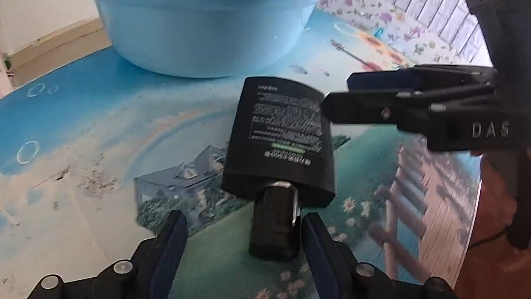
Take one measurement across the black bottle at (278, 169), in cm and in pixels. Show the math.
Actual size: about 5.8 cm
Edges: (225, 159), (334, 180)
Size in the image = sqrt((334 - 225)^2 + (180 - 159)^2) = 111 px
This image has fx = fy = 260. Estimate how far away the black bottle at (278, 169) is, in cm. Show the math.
Depth = focal length * actual size / size in the image = 260 * 5.8 / 111 = 13.6 cm
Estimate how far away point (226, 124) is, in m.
0.176
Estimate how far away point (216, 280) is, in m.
0.109
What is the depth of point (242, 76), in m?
0.215
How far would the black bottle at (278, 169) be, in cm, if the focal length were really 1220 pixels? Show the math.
Depth = focal length * actual size / size in the image = 1220 * 5.8 / 111 = 63.7 cm
